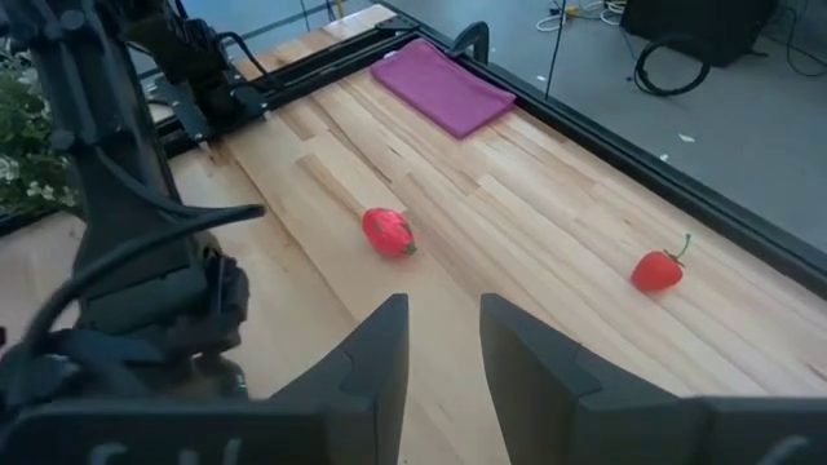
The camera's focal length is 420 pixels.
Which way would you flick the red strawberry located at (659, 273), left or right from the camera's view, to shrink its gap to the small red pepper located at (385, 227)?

left

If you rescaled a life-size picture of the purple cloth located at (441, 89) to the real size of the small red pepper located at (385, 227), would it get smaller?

yes

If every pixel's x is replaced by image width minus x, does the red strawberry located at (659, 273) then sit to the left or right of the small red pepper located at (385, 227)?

left

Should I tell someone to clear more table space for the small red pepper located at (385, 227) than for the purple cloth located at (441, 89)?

no

